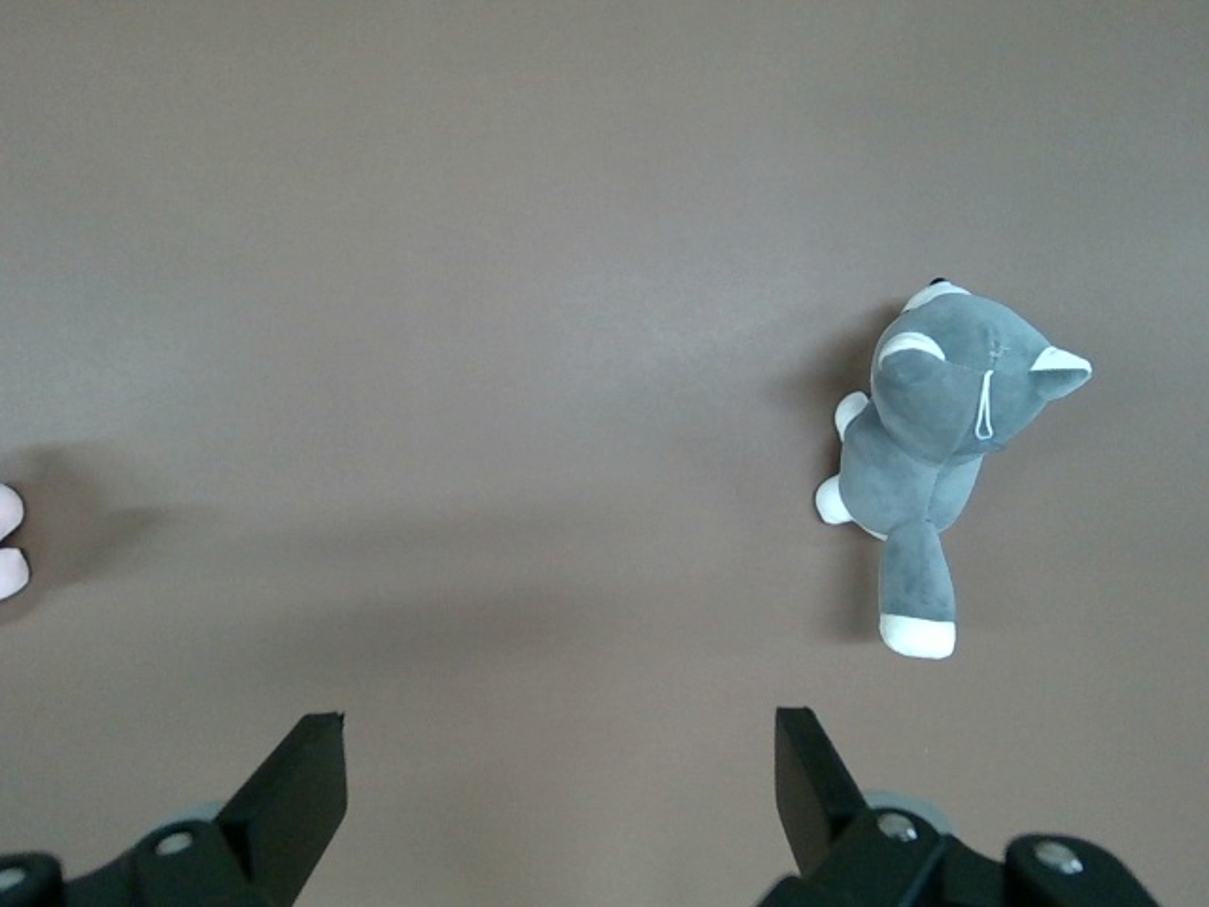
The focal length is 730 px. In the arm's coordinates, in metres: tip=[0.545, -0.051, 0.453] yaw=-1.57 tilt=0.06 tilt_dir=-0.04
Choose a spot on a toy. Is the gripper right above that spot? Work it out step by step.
Toy: at (968, 373)
Where the gripper would land: (590, 495)
Error right in the picture ≈ 0.250 m
Error up in the picture ≈ 0.093 m
Picture right, in the arm's axes = (cos(yaw), sin(yaw)) = (cos(-1.57), sin(-1.57)) = (0.001, -1.000)
Picture up, in the arm's axes = (-sin(yaw), cos(yaw)) = (1.000, 0.001)
Move = error right × picture right + error up × picture up = 0.250 × (0.001, -1.000) + 0.093 × (1.000, 0.001) = (0.093, -0.250) m
New position = tip + move = (0.545, -0.051) + (0.093, -0.250) = (0.638, -0.301) m
Length of the move = √(0.093² + (-0.250)²) = 0.267 m
Lined up (within 0.02 m)? 0.267 ≥ 0.02, so no
